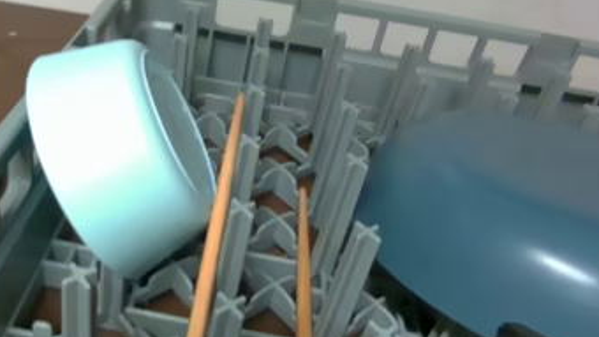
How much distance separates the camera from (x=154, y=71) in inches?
10.51

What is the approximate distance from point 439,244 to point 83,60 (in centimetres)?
17.2

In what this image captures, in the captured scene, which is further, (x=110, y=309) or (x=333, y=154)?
(x=333, y=154)

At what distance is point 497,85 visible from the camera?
490 millimetres

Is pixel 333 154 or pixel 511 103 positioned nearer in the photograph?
pixel 333 154

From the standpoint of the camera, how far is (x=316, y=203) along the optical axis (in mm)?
370

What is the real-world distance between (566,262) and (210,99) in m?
0.294

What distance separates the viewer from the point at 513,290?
238 mm

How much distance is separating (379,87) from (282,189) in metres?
0.146

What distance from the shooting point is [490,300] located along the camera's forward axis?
24.0 centimetres

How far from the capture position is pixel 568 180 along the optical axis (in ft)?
0.910

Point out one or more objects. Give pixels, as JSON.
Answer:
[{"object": "chopsticks", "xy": [201, 306]}]

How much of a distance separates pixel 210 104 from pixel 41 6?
0.264 metres

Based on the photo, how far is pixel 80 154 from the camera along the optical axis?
0.717ft

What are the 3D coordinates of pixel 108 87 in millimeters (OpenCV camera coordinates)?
(-80, -34, 231)

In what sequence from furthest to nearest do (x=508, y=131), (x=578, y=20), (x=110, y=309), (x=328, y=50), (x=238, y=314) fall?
(x=578, y=20) → (x=328, y=50) → (x=508, y=131) → (x=110, y=309) → (x=238, y=314)

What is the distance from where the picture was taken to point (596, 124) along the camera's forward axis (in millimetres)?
495

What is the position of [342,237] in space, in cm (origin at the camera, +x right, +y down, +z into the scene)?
(2.1, 3.6, 30.9)
